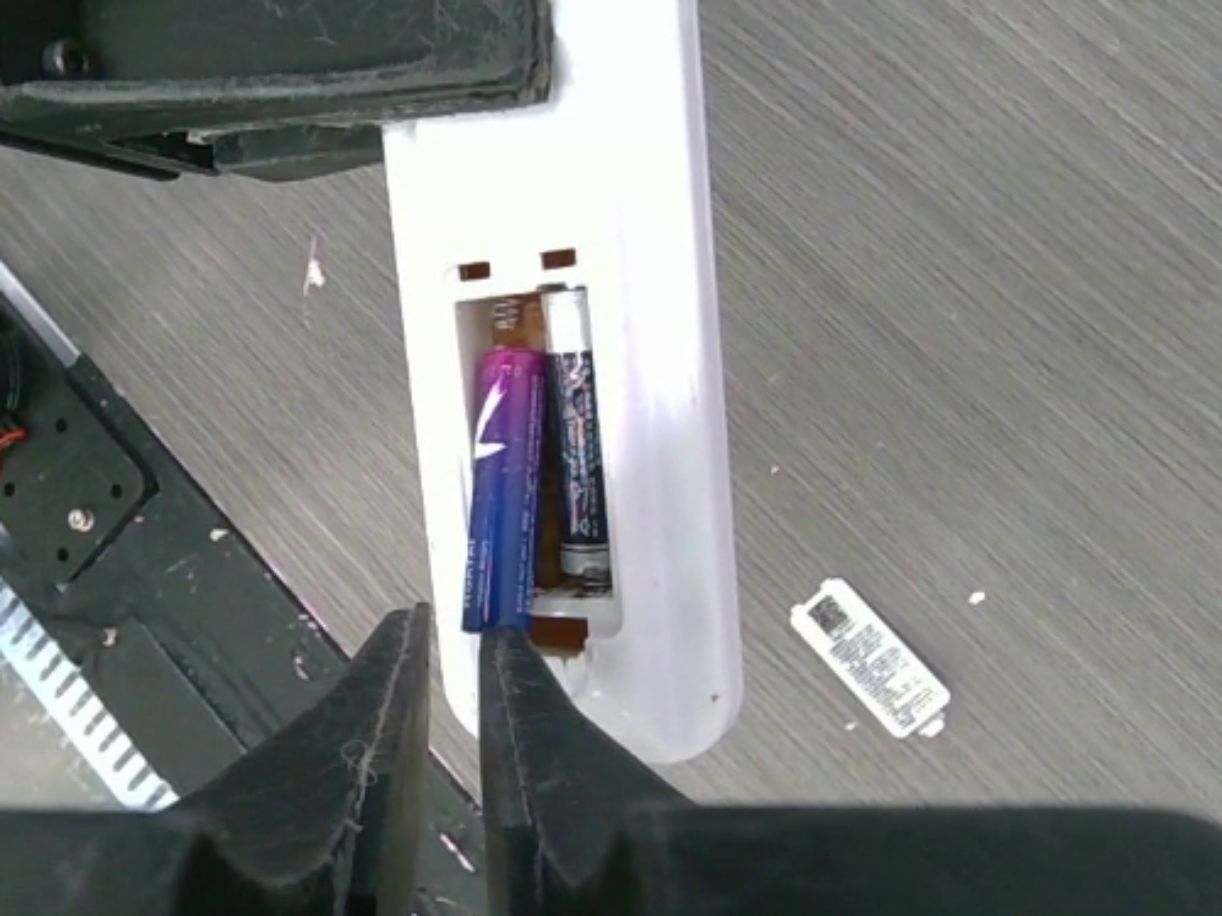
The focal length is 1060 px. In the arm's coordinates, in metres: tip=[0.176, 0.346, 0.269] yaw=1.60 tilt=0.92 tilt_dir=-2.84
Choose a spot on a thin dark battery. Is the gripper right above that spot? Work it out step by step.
Thin dark battery: pixel (574, 464)
Spot straight below the gripper: (686, 562)
Offset right in the image ≈ 0.015 m, ignoring height (the point only appears left of the landing spot because of the viewpoint)
Offset up in the image ≈ 0.025 m
Image right, in the arm's axes = (cos(yaw), sin(yaw)) = (cos(1.60), sin(1.60)) = (-0.029, 1.000)
Image up, in the arm's axes = (-sin(yaw), cos(yaw)) = (-1.000, -0.029)
Move = offset right * image right + offset up * image up = 0.015 * (-0.029, 1.000) + 0.025 * (-1.000, -0.029) = (-0.025, 0.014) m
Goal = tip + move = (0.176, 0.346) + (-0.025, 0.014) = (0.151, 0.360) m
Length of the move = sqrt((-0.025)^2 + 0.014^2) = 0.029 m
Lined up (within 0.02 m)? 0.029 >= 0.02, so no
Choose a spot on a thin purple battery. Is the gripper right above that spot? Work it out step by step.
Thin purple battery: pixel (500, 488)
Spot straight below the gripper: (686, 562)
Offset right in the image ≈ 0.006 m, ignoring height (the point only appears left of the landing spot because of the viewpoint)
Offset up in the image ≈ 0.021 m
Image right, in the arm's axes = (cos(yaw), sin(yaw)) = (cos(1.60), sin(1.60)) = (-0.029, 1.000)
Image up, in the arm's axes = (-sin(yaw), cos(yaw)) = (-1.000, -0.029)
Move = offset right * image right + offset up * image up = 0.006 * (-0.029, 1.000) + 0.021 * (-1.000, -0.029) = (-0.021, 0.005) m
Goal = tip + move = (0.176, 0.346) + (-0.021, 0.005) = (0.155, 0.351) m
Length of the move = sqrt((-0.021)^2 + 0.005^2) = 0.022 m
Lined up (within 0.02 m)? 0.022 >= 0.02, so no
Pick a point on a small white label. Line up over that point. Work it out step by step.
Small white label: pixel (873, 657)
Spot straight below the gripper: (686, 562)
Offset right in the image ≈ 0.065 m
Offset up in the image ≈ -0.032 m
Image right, in the arm's axes = (cos(yaw), sin(yaw)) = (cos(1.60), sin(1.60)) = (-0.029, 1.000)
Image up, in the arm's axes = (-sin(yaw), cos(yaw)) = (-1.000, -0.029)
Move = offset right * image right + offset up * image up = 0.065 * (-0.029, 1.000) + (-0.032) * (-1.000, -0.029) = (0.030, 0.066) m
Goal = tip + move = (0.176, 0.346) + (0.030, 0.066) = (0.206, 0.412) m
Length of the move = sqrt(0.030^2 + 0.066^2) = 0.072 m
Already lined up (within 0.02 m)? 0.072 >= 0.02, so no
